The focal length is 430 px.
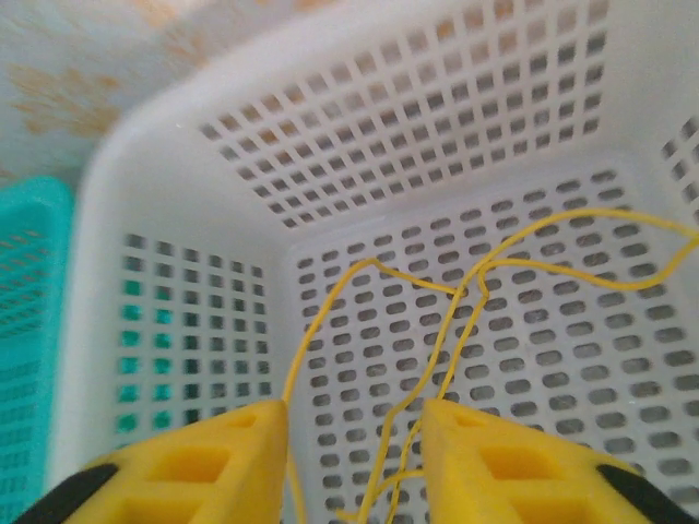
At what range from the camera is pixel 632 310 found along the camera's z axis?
0.180 metres

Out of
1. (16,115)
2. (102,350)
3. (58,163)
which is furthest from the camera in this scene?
(58,163)

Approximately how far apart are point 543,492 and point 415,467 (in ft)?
0.489

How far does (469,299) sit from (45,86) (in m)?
0.228

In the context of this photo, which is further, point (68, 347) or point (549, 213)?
point (549, 213)

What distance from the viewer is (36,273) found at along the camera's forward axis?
0.789ft

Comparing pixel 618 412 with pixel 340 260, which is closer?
pixel 618 412

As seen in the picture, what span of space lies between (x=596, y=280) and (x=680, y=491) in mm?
83

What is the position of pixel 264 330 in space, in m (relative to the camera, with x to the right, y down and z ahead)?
(-0.047, 0.038, 0.227)

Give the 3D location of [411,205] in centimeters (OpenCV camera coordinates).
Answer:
(3.0, -2.8, 22.6)

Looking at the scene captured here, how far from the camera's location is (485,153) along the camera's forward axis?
204 mm

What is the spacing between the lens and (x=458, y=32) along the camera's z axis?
15.3 centimetres

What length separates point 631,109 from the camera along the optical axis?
18.1cm

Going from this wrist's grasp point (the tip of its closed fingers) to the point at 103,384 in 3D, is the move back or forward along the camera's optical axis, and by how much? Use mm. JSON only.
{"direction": "forward", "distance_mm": 57}

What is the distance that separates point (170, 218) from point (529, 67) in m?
0.165

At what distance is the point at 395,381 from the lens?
207 mm

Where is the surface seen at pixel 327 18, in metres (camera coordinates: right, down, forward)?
(-0.010, -0.087, 0.153)

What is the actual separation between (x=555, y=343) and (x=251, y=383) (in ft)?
0.464

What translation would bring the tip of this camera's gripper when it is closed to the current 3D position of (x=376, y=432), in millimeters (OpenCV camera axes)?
(10, 48, 110)

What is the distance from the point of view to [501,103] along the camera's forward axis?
0.181 metres

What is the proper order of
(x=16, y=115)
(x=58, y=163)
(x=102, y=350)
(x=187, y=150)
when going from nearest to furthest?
(x=102, y=350) < (x=187, y=150) < (x=16, y=115) < (x=58, y=163)

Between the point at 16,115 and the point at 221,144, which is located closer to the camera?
the point at 221,144

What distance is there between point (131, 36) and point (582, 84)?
7.79 inches

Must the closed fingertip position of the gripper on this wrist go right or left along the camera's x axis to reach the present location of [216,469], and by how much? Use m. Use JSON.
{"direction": "left", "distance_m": 0.023}

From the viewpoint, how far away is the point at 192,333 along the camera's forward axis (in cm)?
18.8

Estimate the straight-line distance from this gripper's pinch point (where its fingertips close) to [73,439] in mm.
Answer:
109

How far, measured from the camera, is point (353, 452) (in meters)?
0.205
